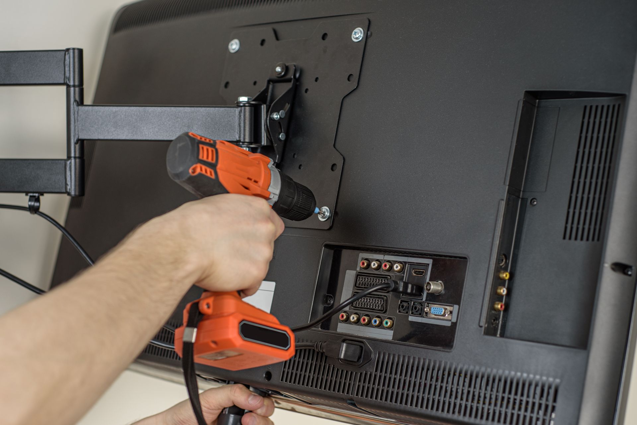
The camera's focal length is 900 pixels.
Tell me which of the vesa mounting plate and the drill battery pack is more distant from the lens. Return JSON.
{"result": "vesa mounting plate"}
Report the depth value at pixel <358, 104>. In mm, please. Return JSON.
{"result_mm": 980}
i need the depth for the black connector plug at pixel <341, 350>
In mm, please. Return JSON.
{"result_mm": 916}
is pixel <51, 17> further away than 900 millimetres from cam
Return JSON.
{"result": true}
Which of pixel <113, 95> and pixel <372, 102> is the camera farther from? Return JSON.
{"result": "pixel <113, 95>"}
